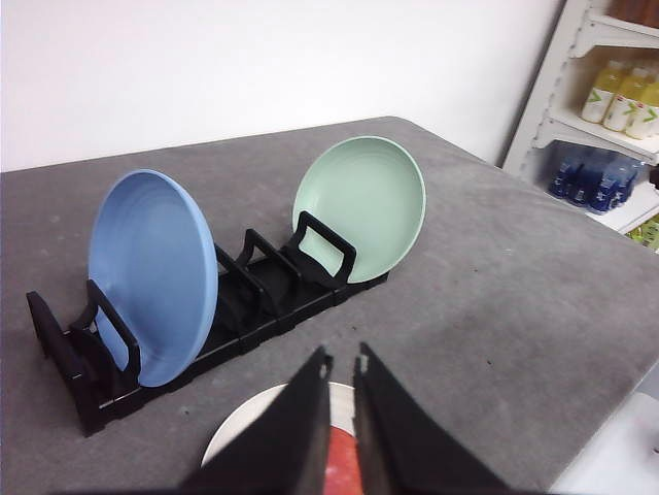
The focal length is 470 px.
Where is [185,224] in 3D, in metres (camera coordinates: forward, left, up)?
(0.425, 0.142, 0.020)

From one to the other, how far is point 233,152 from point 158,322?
0.51 metres

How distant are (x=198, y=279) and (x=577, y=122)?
1.60 metres

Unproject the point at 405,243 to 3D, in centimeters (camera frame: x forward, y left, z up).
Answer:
(58.2, -7.8, 0.4)

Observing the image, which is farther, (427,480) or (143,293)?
(143,293)

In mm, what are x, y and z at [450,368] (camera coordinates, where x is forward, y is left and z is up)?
(554, -127, -144)

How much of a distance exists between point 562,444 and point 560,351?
0.15 meters

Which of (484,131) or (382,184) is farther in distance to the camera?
(484,131)

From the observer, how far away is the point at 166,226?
0.45 meters

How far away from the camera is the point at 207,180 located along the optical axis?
2.624 ft

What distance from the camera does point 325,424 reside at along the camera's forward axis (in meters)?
0.10

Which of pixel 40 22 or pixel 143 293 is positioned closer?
pixel 143 293

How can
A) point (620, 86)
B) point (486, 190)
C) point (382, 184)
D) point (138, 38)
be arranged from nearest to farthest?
point (382, 184) → point (138, 38) → point (486, 190) → point (620, 86)

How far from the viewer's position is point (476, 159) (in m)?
1.09

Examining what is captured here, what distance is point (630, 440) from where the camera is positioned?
51.8 centimetres

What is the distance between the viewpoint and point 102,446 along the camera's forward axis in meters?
0.41

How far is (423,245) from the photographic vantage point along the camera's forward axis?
75.7 centimetres

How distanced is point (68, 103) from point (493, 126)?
1.33 m

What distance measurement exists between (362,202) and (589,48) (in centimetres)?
124.1

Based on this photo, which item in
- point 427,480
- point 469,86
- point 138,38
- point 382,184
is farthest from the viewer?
point 469,86

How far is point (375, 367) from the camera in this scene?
4.18 inches

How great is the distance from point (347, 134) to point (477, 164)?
30.4 centimetres

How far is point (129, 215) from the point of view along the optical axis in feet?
1.56
